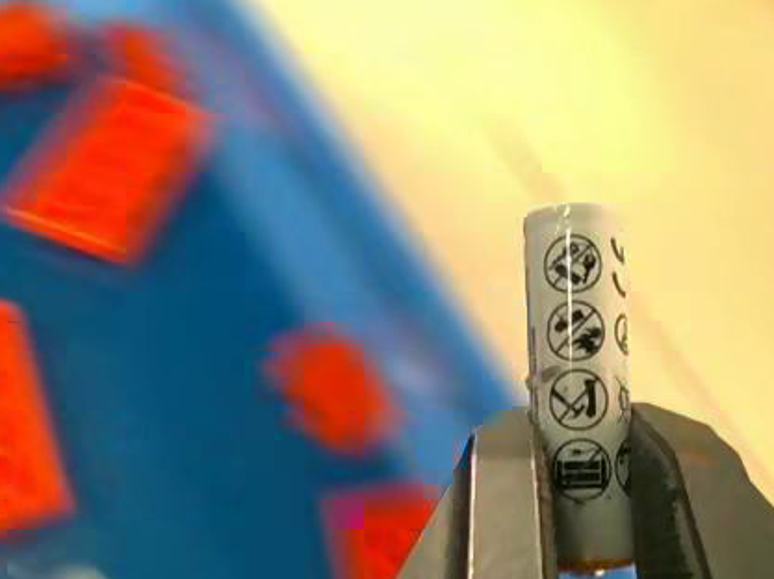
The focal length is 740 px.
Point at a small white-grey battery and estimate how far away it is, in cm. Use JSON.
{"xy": [576, 268], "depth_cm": 9.8}
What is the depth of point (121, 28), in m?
0.24
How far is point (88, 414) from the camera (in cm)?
19.0
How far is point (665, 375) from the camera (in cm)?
25.2
